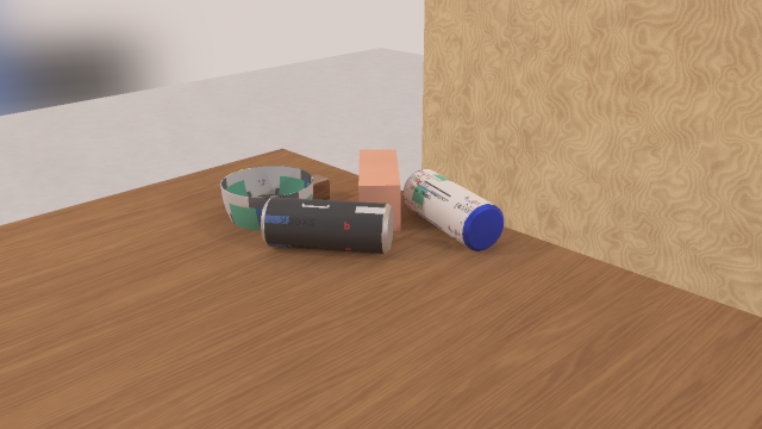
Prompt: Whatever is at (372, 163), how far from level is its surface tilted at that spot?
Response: 0 degrees

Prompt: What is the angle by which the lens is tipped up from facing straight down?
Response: 67 degrees

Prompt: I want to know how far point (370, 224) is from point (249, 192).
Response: 22 cm

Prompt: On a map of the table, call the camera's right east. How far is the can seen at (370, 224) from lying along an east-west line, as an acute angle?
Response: 9 degrees

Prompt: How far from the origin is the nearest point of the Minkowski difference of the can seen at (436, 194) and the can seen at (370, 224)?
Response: 5 cm

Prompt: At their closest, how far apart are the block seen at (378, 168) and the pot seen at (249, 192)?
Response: 5 cm

